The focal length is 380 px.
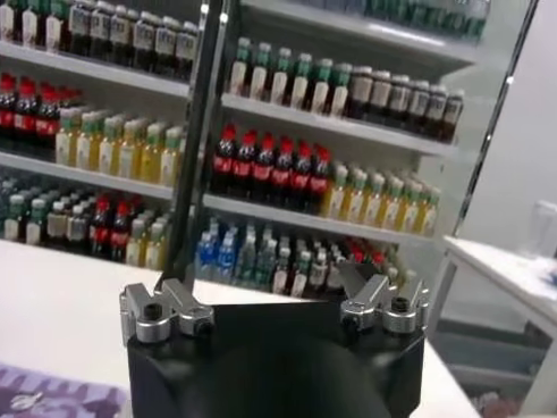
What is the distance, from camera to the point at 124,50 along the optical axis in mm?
1267

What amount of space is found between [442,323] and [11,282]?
2266 mm

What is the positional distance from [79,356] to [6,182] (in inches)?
52.71

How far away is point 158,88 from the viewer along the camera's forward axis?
1.270 m

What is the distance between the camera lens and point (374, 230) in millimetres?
1392

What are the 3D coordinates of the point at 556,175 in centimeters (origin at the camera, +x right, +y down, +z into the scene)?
(150.2, -18.1, 202.1)

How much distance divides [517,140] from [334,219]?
1246mm

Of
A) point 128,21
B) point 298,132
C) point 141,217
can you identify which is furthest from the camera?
point 298,132

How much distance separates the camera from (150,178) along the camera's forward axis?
4.430 feet

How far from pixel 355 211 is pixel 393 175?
0.767 feet

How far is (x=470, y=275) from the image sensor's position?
2.147 meters

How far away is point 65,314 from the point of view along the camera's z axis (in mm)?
425

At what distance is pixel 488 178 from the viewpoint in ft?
6.557

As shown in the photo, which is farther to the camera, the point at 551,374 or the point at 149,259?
the point at 149,259

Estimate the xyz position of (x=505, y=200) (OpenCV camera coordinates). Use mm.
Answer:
(1236, -46, 2040)

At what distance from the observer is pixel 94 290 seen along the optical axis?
48.4 cm

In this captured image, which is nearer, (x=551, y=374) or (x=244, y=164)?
(x=551, y=374)

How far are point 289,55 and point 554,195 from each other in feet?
5.614

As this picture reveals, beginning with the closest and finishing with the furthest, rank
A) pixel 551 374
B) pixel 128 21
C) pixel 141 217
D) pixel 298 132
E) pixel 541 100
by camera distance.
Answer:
pixel 551 374 → pixel 128 21 → pixel 141 217 → pixel 298 132 → pixel 541 100

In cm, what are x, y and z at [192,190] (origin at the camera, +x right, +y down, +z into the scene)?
(-28.8, -6.2, 125.5)

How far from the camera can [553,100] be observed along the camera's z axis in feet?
6.298

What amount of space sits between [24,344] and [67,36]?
1228 millimetres
